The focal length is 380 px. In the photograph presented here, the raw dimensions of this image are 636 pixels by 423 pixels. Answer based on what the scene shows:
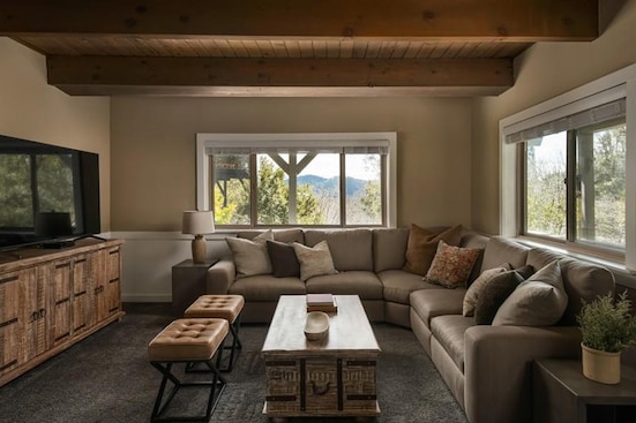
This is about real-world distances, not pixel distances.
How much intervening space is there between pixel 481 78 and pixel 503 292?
90.1 inches

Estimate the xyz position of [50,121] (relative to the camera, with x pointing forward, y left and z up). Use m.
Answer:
(3.72, 2.62, 0.88)

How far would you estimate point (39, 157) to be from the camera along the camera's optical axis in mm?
3138

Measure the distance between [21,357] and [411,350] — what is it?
289 centimetres

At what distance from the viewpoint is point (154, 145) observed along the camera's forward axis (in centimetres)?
468

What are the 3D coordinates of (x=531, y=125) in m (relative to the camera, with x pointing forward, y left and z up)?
(3.31, -1.88, 0.76)

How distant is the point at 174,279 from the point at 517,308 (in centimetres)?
319

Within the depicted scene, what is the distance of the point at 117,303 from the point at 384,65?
3.62 metres

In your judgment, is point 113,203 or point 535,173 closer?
point 535,173

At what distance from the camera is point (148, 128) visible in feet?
15.3

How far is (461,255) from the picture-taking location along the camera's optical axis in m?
3.56

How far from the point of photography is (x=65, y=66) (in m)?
3.65

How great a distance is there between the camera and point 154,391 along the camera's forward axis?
2.59 m

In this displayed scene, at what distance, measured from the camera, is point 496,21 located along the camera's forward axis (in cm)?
258

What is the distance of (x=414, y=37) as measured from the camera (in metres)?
2.58

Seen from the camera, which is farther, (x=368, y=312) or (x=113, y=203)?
(x=113, y=203)

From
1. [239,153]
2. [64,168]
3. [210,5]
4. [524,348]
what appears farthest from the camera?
[239,153]

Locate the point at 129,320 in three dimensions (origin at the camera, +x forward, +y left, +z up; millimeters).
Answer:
(4006, 1955, -1137)

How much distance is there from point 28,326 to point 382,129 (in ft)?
12.8

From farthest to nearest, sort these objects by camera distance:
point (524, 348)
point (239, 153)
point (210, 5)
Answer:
1. point (239, 153)
2. point (210, 5)
3. point (524, 348)

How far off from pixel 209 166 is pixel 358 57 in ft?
7.48

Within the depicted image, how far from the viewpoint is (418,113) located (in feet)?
15.3
